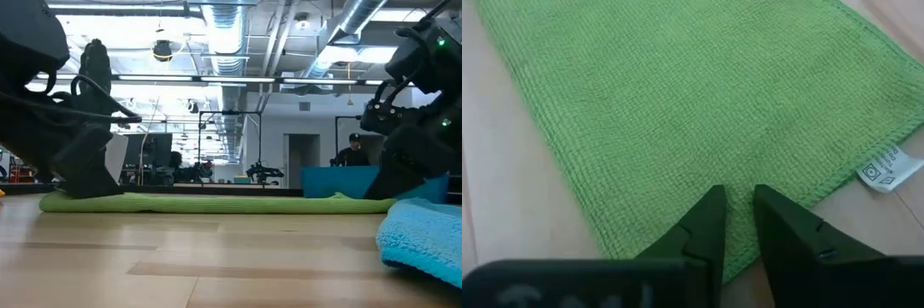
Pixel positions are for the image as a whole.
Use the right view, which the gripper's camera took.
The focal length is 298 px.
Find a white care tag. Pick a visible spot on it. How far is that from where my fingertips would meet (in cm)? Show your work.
Where the fingertips would meet: pixel (741, 194), depth ≈ 10.9 cm
White care tag: pixel (890, 171), depth ≈ 10.9 cm
Ahead = object depth − fingertip depth = 10.9 − 10.9 = 0.0 cm
Right of the fingertips ≈ 5.6 cm
Down from the fingertips ≈ -0.8 cm
Distance = √(ahead² + right² + down²) = √(0.0² + 5.6² + (-0.8)²) = 5.7 cm
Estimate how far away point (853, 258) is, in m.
0.058
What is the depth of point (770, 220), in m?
0.085
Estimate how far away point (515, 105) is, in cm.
13.1
